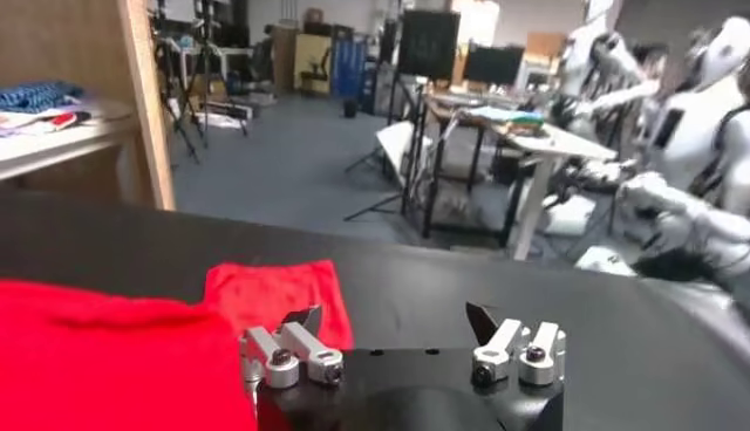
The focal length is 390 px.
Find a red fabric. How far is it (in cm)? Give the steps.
Position in the image: (256, 294)
Opposite edges: (209, 305), (343, 305)
Size in the image = 343 − 209 = 134 px
Real size ≈ 13.2 cm
Distance from the camera = focal length × real size ÷ size in the image = 390 × 13.2 ÷ 134 = 38.4 cm
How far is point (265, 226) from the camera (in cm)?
56.8
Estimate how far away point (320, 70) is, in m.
7.092
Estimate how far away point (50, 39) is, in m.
1.207
